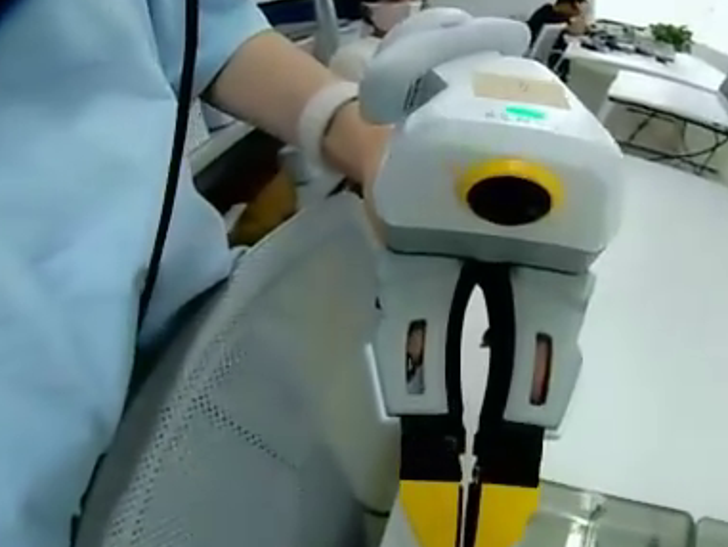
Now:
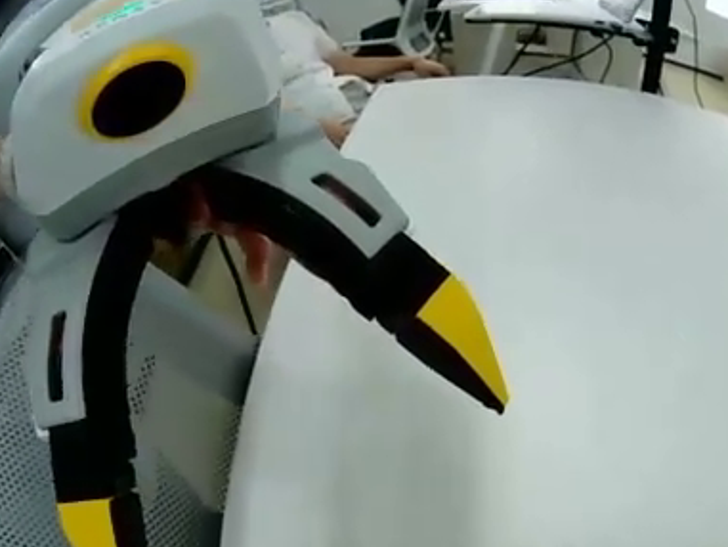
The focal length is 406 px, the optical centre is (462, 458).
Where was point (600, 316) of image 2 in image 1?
[690, 376]
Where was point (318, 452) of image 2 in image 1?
hidden
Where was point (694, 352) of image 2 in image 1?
out of view
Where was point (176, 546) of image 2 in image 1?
[364, 461]
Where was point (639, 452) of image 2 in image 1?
[702, 465]
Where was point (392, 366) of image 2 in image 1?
hidden
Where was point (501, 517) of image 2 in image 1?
[617, 485]
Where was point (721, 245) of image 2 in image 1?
out of view
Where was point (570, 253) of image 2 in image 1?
[676, 328]
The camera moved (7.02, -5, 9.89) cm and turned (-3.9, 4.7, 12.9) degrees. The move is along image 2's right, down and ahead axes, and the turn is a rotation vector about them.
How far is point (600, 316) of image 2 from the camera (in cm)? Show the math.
In image 1: (690, 376)
Lens distortion: too large to triangulate
Estimated depth ~ 22.0 cm
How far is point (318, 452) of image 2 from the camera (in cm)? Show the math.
In image 1: hidden, so can't triangulate
Estimated depth ~ 20.4 cm
